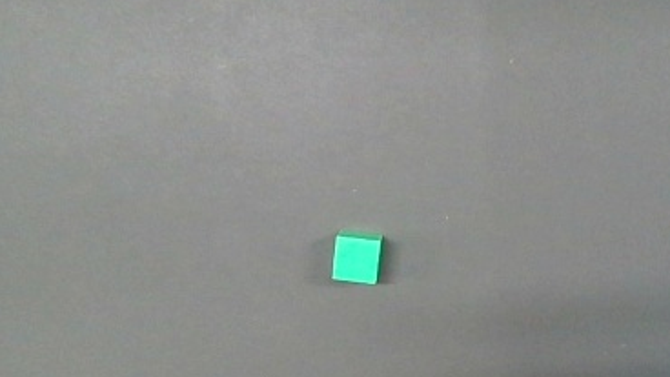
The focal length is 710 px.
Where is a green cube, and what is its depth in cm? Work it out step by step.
Location: (359, 250)
Edges: (334, 255), (379, 259)
Span in pixels = √((379 − 334)² + (259 − 255)²) = 45 px
True span ≈ 3.7 cm
Distance from the camera = focal length × true span ÷ span in pixels = 710 × 3.7 ÷ 45 = 58.4 cm
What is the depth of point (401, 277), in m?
0.60
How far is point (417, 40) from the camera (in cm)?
56.7
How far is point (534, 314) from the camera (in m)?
0.60
